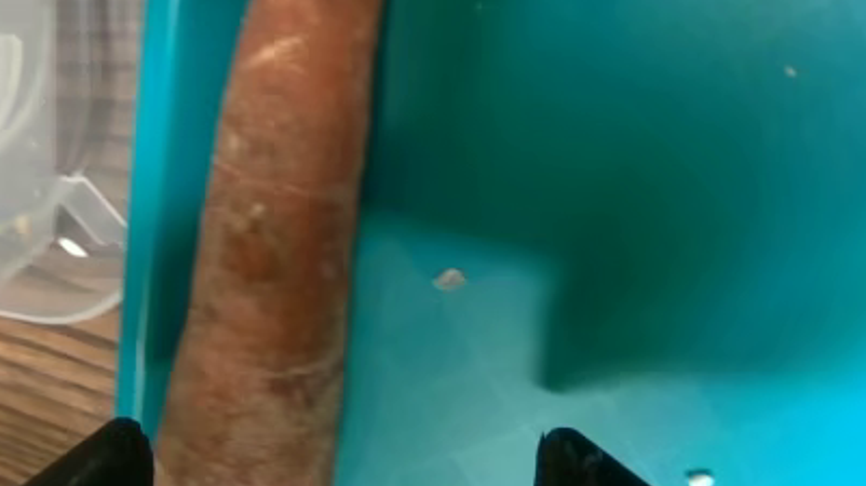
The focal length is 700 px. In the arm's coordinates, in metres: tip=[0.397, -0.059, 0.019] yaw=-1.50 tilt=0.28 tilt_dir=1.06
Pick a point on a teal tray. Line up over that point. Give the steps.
Teal tray: pixel (705, 141)
Spot straight below the gripper: (356, 410)
Offset right in the picture ≈ 0.044 m
Offset up in the picture ≈ 0.043 m
Picture right, in the arm's axes = (cos(yaw), sin(yaw)) = (cos(-1.50), sin(-1.50)) = (0.071, -0.997)
Picture up, in the arm's axes = (-sin(yaw), cos(yaw)) = (0.997, 0.071)
Move = offset right · picture right + offset up · picture up = 0.044 · (0.071, -0.997) + 0.043 · (0.997, 0.071) = (0.046, -0.041) m
Goal = tip + move = (0.397, -0.059) + (0.046, -0.041) = (0.443, -0.100) m
Length of the move = √(0.046² + (-0.041)²) = 0.062 m
Lined up before the move (within 0.02 m)? 0.062 ≥ 0.02, so no
